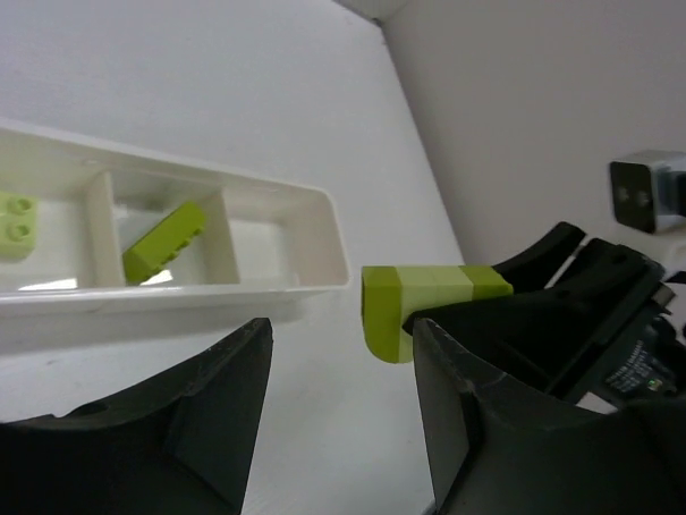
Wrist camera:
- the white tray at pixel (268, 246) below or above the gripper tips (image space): above
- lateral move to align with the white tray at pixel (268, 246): left: 9 cm
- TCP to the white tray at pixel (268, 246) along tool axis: 21 cm
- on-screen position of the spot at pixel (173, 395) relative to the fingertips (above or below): below
